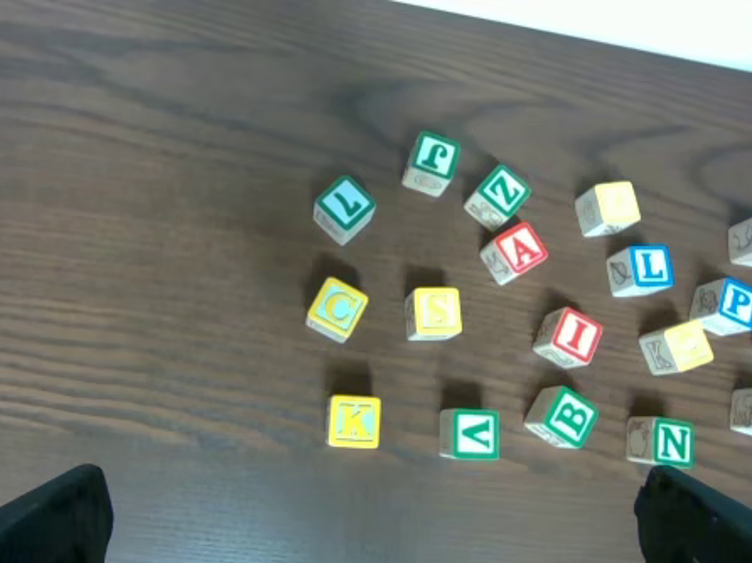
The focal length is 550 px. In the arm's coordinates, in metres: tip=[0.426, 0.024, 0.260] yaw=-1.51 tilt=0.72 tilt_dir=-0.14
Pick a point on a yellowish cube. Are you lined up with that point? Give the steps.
Yellowish cube: pixel (353, 410)
Spot straight below the gripper: (297, 456)
Error right in the picture ≈ 0.031 m
Error up in the picture ≈ 0.028 m
Picture right, in the arm's axes = (cos(yaw), sin(yaw)) = (cos(-1.51), sin(-1.51)) = (0.061, -0.998)
Picture up, in the arm's axes = (-sin(yaw), cos(yaw)) = (0.998, 0.061)
Move = error right × picture right + error up × picture up = 0.031 × (0.061, -0.998) + 0.028 × (0.998, 0.061) = (0.030, -0.029) m
Target = tip + move = (0.426, 0.024) + (0.030, -0.029) = (0.456, -0.005) m
Distance to move = √(0.030² + (-0.029)²) = 0.042 m
Lined up (within 0.02 m)? 0.042 ≥ 0.02, so no
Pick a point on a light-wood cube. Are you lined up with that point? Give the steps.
Light-wood cube: pixel (675, 346)
Spot straight below the gripper: (297, 456)
Error right in the picture ≈ 0.252 m
Error up in the picture ≈ 0.074 m
Picture right, in the arm's axes = (cos(yaw), sin(yaw)) = (cos(-1.51), sin(-1.51)) = (0.061, -0.998)
Picture up, in the arm's axes = (-sin(yaw), cos(yaw)) = (0.998, 0.061)
Move = error right × picture right + error up × picture up = 0.252 × (0.061, -0.998) + 0.074 × (0.998, 0.061) = (0.089, -0.247) m
Target = tip + move = (0.426, 0.024) + (0.089, -0.247) = (0.515, -0.223) m
Distance to move = √(0.089² + (-0.247)²) = 0.263 m
Lined up (within 0.02 m)? 0.263 ≥ 0.02, so no
